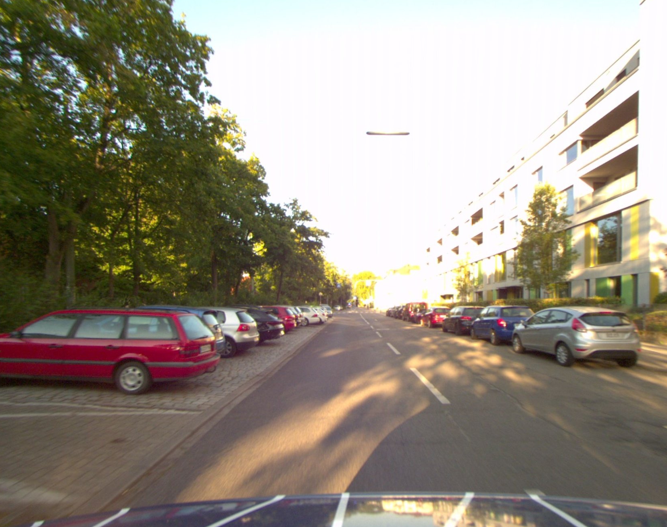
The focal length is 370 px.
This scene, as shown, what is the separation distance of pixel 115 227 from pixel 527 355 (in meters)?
16.4

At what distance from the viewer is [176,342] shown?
6.23 meters

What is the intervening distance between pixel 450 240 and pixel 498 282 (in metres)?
19.9

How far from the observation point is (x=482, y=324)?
14286 mm

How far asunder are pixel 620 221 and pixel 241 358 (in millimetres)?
22532

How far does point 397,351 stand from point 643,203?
17173 millimetres

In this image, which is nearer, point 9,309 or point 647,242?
point 9,309

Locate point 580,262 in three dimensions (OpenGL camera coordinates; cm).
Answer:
(1667, -1, -2429)

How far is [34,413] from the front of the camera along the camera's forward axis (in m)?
5.42

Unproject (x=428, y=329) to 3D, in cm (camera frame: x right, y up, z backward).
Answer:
(595, -417, -2226)

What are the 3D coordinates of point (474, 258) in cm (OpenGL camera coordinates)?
(1761, 42, -4529)

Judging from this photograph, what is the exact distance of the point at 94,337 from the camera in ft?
21.9

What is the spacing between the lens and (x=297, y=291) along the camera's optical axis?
47.0 metres

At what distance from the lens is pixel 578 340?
8.14 metres

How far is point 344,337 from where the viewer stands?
18.2 metres

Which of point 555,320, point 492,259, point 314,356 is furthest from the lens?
point 492,259

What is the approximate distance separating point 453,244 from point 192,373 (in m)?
53.7

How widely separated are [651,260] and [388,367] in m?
17.8

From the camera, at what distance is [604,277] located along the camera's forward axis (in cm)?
2188

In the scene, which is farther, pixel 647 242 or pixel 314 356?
pixel 647 242

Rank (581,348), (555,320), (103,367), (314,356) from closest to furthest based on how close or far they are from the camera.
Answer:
(103,367) → (581,348) → (555,320) → (314,356)

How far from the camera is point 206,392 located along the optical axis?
279 inches

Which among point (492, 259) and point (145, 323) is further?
point (492, 259)
